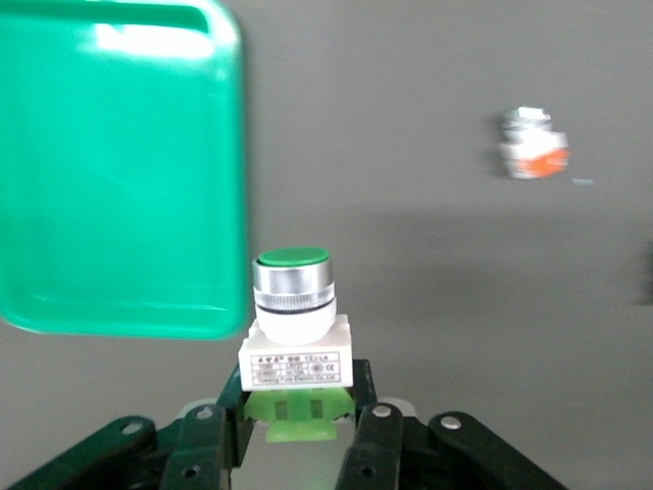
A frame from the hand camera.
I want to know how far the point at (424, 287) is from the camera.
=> 43.7 centimeters.
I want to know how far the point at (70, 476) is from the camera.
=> 9.0 centimeters.
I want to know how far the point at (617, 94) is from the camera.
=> 37.2 centimeters.
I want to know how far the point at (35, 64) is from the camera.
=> 36.4 centimeters.
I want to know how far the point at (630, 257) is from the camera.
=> 42.5 centimeters.
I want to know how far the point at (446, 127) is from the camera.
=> 38.2 centimeters.
